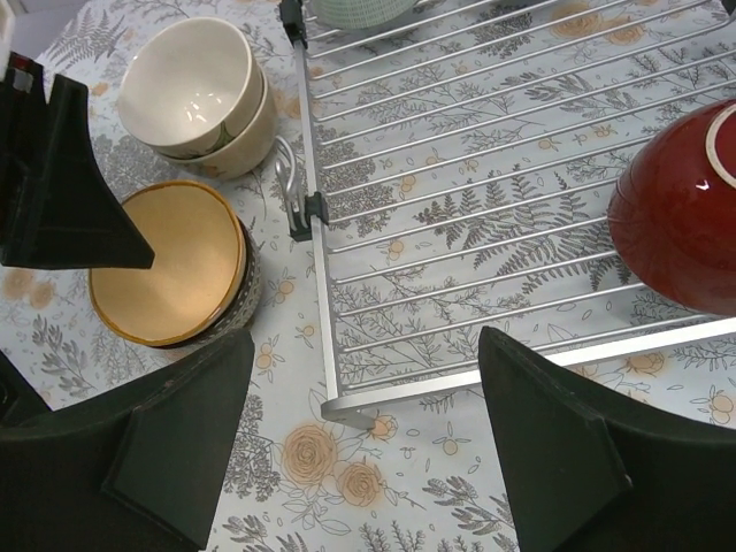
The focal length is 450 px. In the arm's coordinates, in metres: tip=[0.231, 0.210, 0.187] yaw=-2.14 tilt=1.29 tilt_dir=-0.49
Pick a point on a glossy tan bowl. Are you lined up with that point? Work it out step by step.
Glossy tan bowl: pixel (242, 155)
Where the gripper would land, going straight down: (408, 381)
Error right in the image ≈ -0.140 m
Error up in the image ≈ 0.200 m
Image right, in the arm's axes = (cos(yaw), sin(yaw)) = (cos(-2.14), sin(-2.14)) = (-0.539, -0.842)
Image up, in the arm's axes = (-sin(yaw), cos(yaw)) = (0.842, -0.539)
Move = error right · image right + error up · image up = -0.140 · (-0.539, -0.842) + 0.200 · (0.842, -0.539) = (0.244, 0.010) m
New position = tip + move = (0.231, 0.210) + (0.244, 0.010) = (0.475, 0.220) m
Distance to move = √(0.244² + 0.010²) = 0.244 m
Lined up (within 0.02 m)? 0.244 ≥ 0.02, so no
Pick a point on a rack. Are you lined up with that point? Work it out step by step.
Rack: pixel (474, 129)
Where the gripper would land, going straight down: (408, 381)
Error right in the image ≈ 0.045 m
Error up in the image ≈ 0.220 m
Image right, in the arm's axes = (cos(yaw), sin(yaw)) = (cos(-2.14), sin(-2.14)) = (-0.539, -0.842)
Image up, in the arm's axes = (-sin(yaw), cos(yaw)) = (0.842, -0.539)
Move = error right · image right + error up · image up = 0.045 · (-0.539, -0.842) + 0.220 · (0.842, -0.539) = (0.161, -0.156) m
New position = tip + move = (0.231, 0.210) + (0.161, -0.156) = (0.392, 0.054) m
Distance to move = √(0.161² + (-0.156)²) = 0.224 m
Lined up (within 0.02 m)? 0.224 ≥ 0.02, so no
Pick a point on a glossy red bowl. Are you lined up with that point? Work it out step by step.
Glossy red bowl: pixel (673, 201)
Where the gripper would land, going straight down: (408, 381)
Error right in the image ≈ 0.132 m
Error up in the image ≈ 0.078 m
Image right, in the arm's axes = (cos(yaw), sin(yaw)) = (cos(-2.14), sin(-2.14)) = (-0.539, -0.842)
Image up, in the arm's axes = (-sin(yaw), cos(yaw)) = (0.842, -0.539)
Move = error right · image right + error up · image up = 0.132 · (-0.539, -0.842) + 0.078 · (0.842, -0.539) = (-0.005, -0.153) m
New position = tip + move = (0.231, 0.210) + (-0.005, -0.153) = (0.226, 0.057) m
Distance to move = √((-0.005)² + (-0.153)²) = 0.153 m
Lined up (within 0.02 m)? 0.153 ≥ 0.02, so no
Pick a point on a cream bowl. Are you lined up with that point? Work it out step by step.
Cream bowl: pixel (190, 97)
Where the gripper would land, going straight down: (408, 381)
Error right in the image ≈ -0.195 m
Error up in the image ≈ 0.269 m
Image right, in the arm's axes = (cos(yaw), sin(yaw)) = (cos(-2.14), sin(-2.14)) = (-0.539, -0.842)
Image up, in the arm's axes = (-sin(yaw), cos(yaw)) = (0.842, -0.539)
Move = error right · image right + error up · image up = -0.195 · (-0.539, -0.842) + 0.269 · (0.842, -0.539) = (0.332, 0.019) m
New position = tip + move = (0.231, 0.210) + (0.332, 0.019) = (0.563, 0.229) m
Distance to move = √(0.332² + 0.019²) = 0.333 m
Lined up (within 0.02 m)? 0.333 ≥ 0.02, so no
